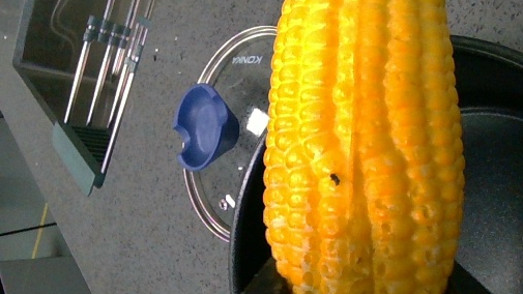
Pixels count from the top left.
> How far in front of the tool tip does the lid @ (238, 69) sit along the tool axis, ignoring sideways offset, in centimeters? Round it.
26 cm
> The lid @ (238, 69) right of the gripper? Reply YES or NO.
NO
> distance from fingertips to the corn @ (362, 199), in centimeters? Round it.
3 cm
